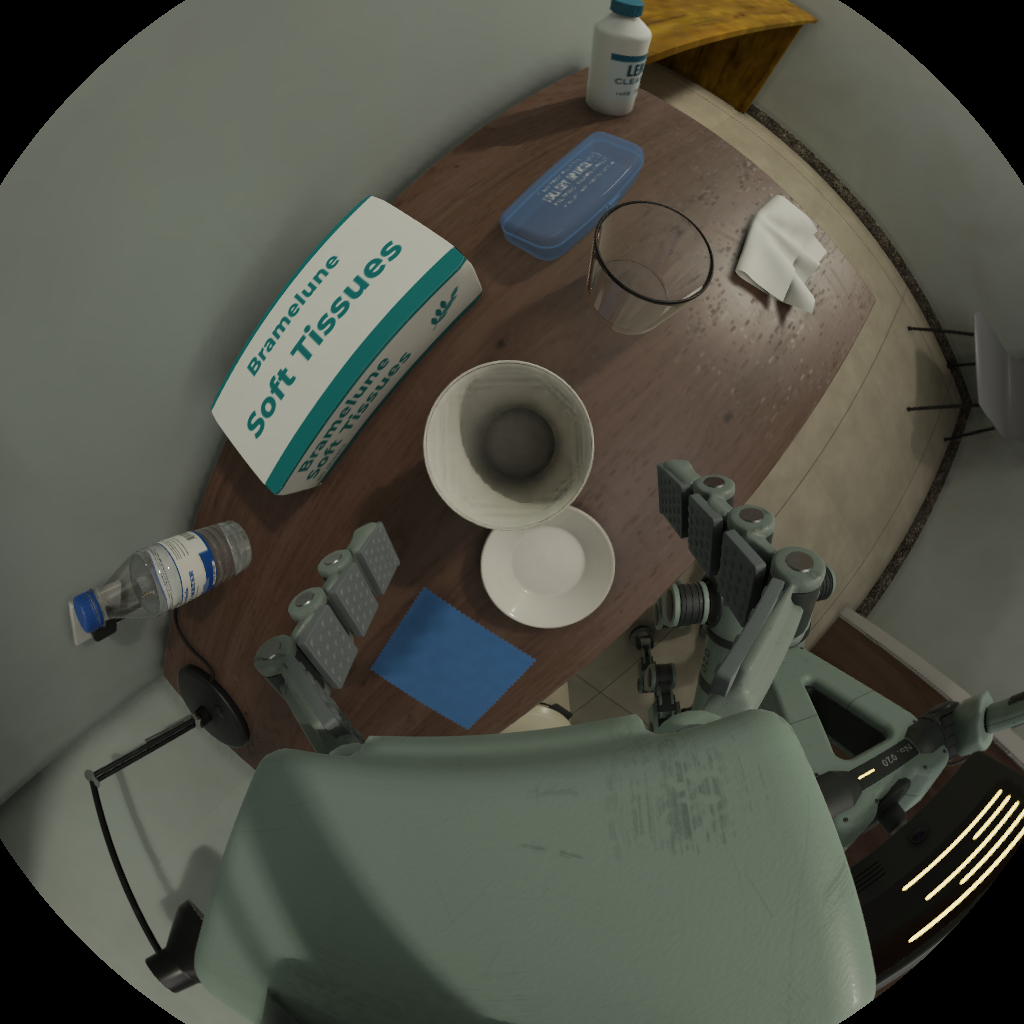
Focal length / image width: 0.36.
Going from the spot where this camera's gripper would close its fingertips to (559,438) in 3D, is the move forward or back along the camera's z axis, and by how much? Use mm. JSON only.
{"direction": "forward", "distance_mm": 116}

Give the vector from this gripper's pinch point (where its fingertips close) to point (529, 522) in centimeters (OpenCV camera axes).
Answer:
(0.6, 0.4, 4.7)

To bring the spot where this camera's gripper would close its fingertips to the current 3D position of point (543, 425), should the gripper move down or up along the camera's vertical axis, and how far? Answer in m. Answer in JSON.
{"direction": "up", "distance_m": 0.071}

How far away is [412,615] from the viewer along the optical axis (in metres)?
0.335

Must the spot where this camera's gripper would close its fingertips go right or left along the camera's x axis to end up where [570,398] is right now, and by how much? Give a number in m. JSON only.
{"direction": "right", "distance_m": 0.027}

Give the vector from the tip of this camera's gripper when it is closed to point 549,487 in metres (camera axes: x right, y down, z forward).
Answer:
(0.021, -0.017, 0.086)

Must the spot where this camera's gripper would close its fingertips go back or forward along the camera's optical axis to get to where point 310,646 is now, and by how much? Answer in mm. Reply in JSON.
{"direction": "back", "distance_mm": 59}

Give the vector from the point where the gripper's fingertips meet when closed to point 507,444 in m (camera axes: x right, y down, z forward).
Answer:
(-0.007, -0.056, 0.142)

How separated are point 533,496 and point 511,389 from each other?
0.071 meters

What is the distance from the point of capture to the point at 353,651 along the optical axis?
110 mm

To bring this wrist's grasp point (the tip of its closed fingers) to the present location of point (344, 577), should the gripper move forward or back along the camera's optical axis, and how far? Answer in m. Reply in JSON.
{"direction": "back", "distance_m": 0.033}

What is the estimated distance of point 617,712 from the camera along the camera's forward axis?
4.291 feet

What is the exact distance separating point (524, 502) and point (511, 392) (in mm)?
74

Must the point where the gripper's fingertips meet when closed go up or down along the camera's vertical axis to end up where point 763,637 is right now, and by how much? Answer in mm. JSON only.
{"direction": "down", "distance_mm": 23}

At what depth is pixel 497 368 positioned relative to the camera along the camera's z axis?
0.598 feet

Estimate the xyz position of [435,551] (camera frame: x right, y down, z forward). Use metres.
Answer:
(-0.068, 0.035, 0.320)

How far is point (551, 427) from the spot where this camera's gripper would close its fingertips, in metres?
0.154

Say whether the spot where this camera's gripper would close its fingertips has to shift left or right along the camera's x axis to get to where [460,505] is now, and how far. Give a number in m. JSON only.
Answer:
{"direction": "left", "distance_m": 0.031}

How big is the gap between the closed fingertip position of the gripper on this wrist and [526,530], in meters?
0.151

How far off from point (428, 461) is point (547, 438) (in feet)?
0.408
